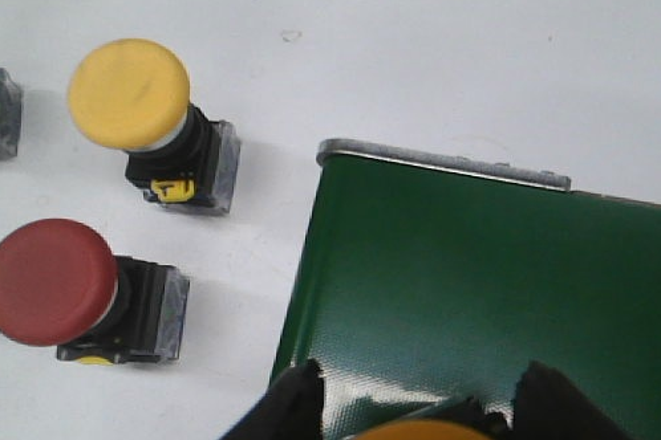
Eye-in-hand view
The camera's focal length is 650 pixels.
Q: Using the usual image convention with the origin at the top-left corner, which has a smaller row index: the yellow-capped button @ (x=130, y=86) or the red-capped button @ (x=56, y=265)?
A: the yellow-capped button
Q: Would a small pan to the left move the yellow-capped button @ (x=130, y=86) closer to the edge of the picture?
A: no
